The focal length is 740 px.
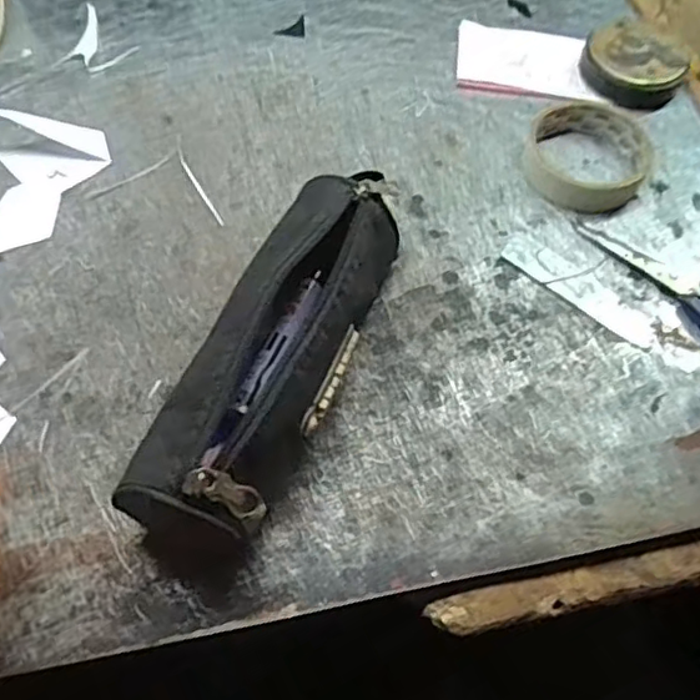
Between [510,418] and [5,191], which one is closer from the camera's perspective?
[510,418]

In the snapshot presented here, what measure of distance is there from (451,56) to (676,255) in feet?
0.77

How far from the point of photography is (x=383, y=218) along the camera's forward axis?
0.43 meters

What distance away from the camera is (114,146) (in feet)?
1.68

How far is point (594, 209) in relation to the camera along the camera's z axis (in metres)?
0.50

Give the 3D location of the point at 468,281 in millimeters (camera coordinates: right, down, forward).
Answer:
(75, -44, 471)

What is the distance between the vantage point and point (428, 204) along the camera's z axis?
50.3 centimetres

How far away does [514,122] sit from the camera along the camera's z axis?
0.55 metres

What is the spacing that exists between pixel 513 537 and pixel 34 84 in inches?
17.90

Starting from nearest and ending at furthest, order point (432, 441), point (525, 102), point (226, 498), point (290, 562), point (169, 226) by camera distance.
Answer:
1. point (226, 498)
2. point (290, 562)
3. point (432, 441)
4. point (169, 226)
5. point (525, 102)

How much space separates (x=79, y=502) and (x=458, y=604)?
20.3 centimetres

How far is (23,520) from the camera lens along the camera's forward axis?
38.1 centimetres

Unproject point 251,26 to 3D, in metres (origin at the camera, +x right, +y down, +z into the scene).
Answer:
(-0.077, -0.254, 0.580)

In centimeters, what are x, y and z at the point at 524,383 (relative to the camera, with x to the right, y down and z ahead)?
(10.2, 2.0, 43.4)

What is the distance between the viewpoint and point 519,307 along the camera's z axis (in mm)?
462

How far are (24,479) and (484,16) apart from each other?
49.2 centimetres

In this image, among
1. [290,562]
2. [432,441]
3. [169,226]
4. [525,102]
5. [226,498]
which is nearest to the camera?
[226,498]

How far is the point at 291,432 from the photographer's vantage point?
364mm

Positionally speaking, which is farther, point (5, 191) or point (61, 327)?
point (5, 191)

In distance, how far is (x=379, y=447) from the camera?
0.41 meters

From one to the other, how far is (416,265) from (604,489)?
0.582ft

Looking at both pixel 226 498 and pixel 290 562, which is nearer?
pixel 226 498

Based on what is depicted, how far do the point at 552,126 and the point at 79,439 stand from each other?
38.1 cm
